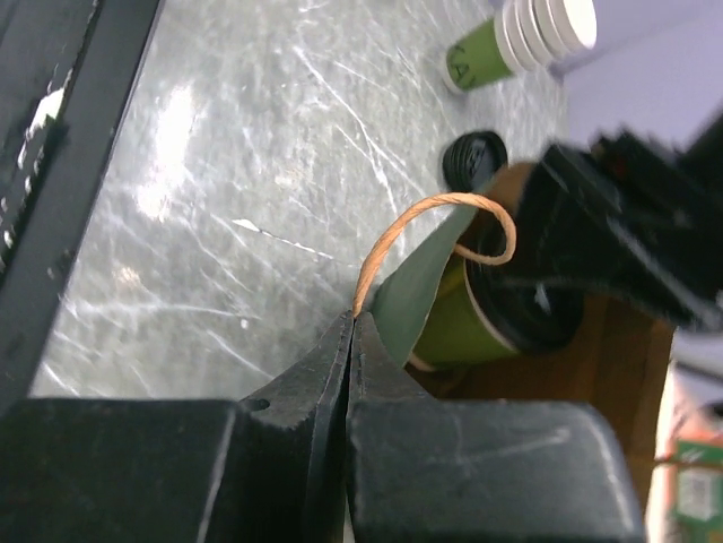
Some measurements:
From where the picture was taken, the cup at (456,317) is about 28cm away.
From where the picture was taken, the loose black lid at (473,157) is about 59cm away.
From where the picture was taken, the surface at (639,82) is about 78cm away.
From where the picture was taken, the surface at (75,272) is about 31cm away.
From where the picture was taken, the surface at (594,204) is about 18cm away.
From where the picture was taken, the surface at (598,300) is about 27cm away.
